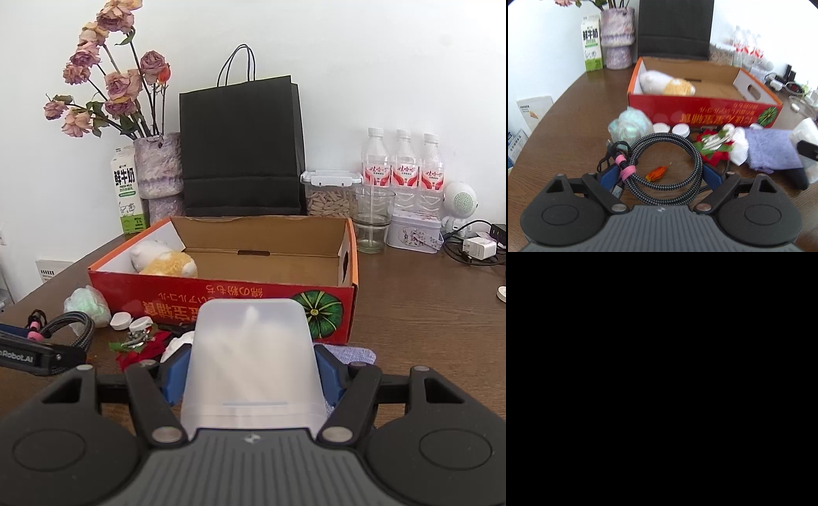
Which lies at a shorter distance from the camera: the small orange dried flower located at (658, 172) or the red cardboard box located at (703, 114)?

the small orange dried flower

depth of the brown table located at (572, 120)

0.277 m

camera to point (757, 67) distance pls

0.539 m

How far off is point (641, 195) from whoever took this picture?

0.120 m

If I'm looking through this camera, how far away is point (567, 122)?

0.271 m

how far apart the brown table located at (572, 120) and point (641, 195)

0.252 m

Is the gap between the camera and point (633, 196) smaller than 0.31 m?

yes

